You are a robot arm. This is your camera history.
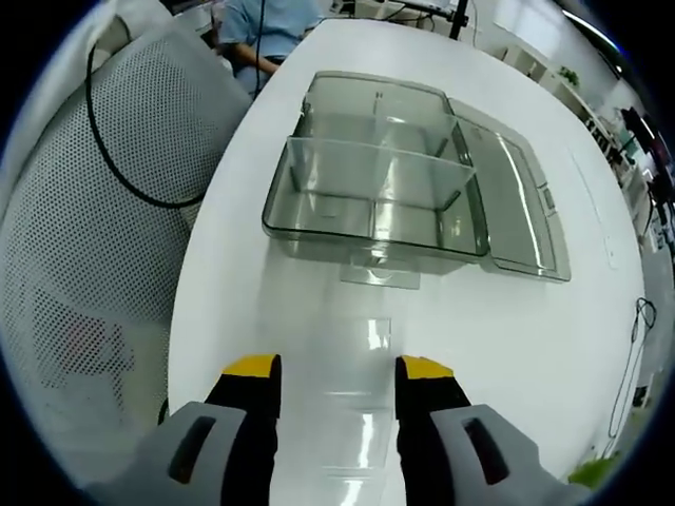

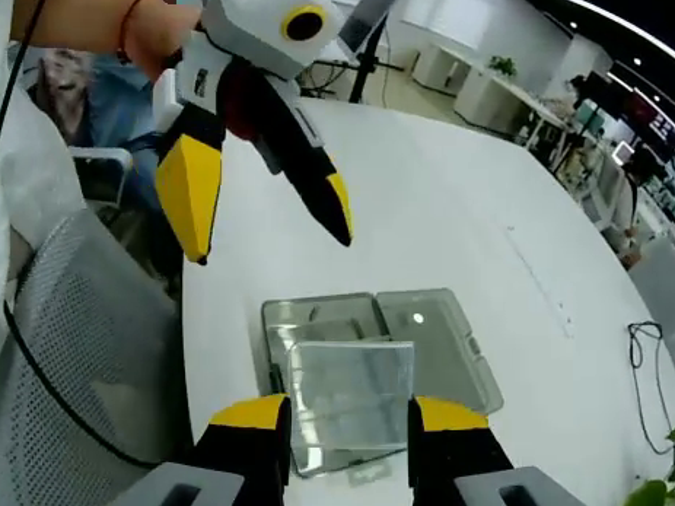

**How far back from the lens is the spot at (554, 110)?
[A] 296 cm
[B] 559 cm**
[A] 296 cm

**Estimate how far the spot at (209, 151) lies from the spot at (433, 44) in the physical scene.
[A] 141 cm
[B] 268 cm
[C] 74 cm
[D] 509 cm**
[D] 509 cm

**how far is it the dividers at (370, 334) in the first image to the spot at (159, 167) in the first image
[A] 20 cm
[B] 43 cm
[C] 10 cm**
[A] 20 cm

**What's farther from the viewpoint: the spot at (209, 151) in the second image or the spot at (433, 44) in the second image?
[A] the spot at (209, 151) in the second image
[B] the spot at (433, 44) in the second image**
[B] the spot at (433, 44) in the second image

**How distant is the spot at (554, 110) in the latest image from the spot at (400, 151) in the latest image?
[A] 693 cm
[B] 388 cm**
[B] 388 cm

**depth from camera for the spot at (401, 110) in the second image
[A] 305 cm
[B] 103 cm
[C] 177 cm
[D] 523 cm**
[A] 305 cm

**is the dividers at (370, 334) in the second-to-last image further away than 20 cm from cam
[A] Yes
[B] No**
[B] No

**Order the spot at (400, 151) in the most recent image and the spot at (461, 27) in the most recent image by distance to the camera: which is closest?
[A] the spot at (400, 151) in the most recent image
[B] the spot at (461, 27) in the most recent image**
[A] the spot at (400, 151) in the most recent image

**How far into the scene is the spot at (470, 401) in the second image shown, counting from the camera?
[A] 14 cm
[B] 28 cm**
[B] 28 cm

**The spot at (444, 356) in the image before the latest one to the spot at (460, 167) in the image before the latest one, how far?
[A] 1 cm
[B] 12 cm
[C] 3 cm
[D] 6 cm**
[B] 12 cm

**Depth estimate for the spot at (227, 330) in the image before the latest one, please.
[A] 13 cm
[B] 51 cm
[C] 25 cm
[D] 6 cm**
[A] 13 cm

